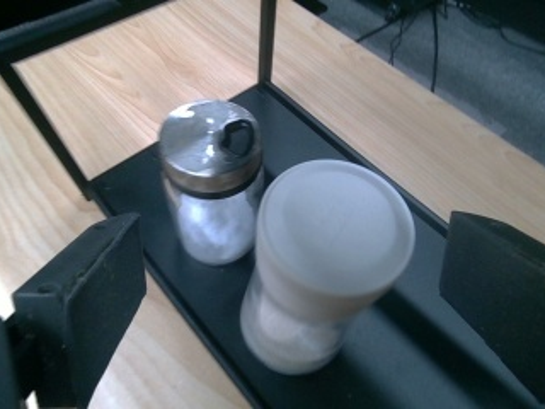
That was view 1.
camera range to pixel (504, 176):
13.4 inches
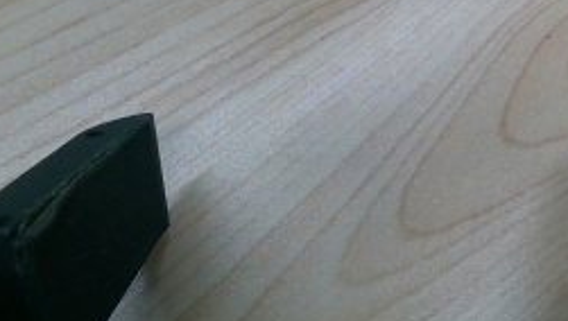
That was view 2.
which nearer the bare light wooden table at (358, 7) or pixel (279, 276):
pixel (279, 276)
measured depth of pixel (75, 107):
4.5 inches
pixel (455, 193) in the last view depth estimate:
3.8 inches
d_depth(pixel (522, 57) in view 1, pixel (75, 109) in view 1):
47.8 inches
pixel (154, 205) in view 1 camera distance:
11.2 inches
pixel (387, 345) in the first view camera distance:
9.5 inches
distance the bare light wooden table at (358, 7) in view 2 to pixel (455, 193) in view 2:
2.0 inches
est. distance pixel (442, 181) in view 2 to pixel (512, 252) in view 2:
0.7 inches
